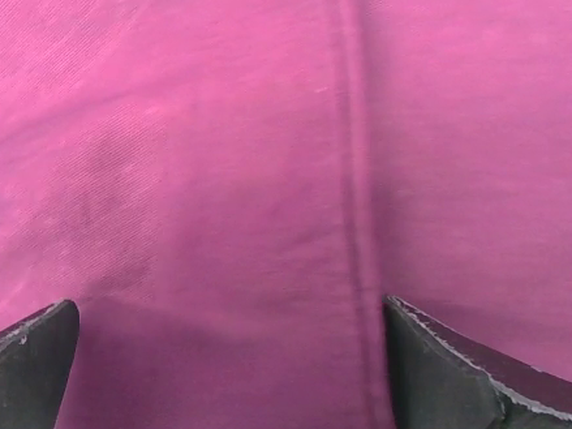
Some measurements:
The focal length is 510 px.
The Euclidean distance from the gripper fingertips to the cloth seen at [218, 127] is 0.052 m.
